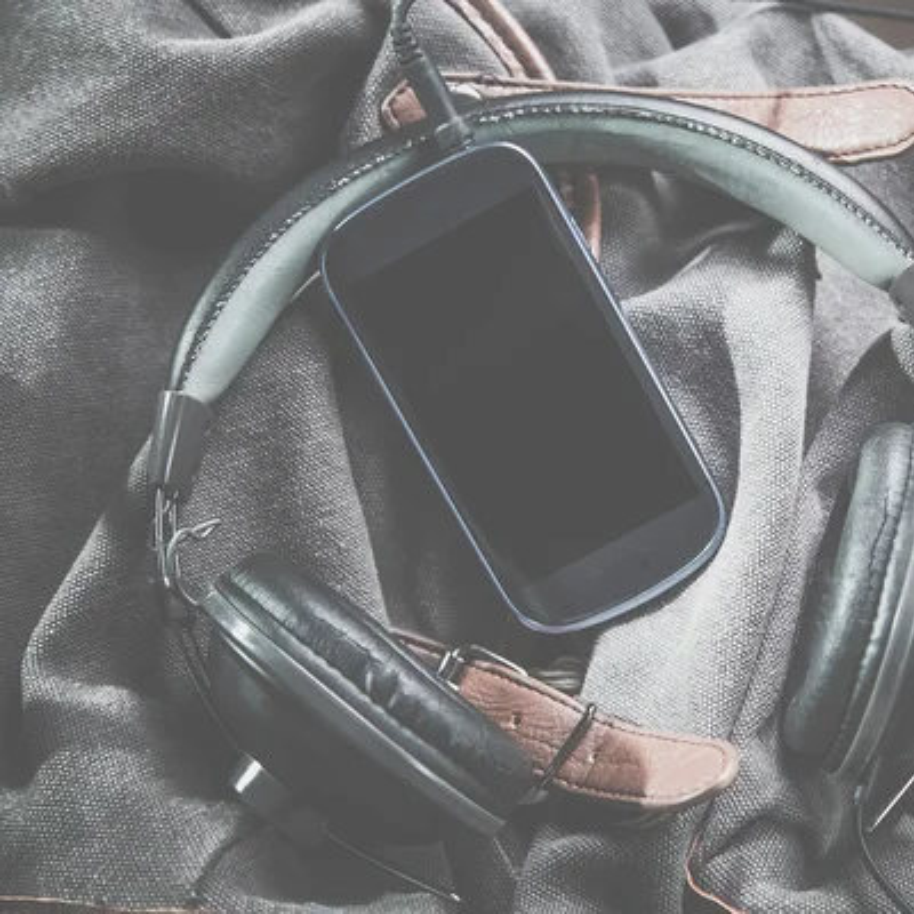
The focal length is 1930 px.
Please work out how wide the smartphone at (522, 387) is. (in cm)
6.4 centimetres or so.

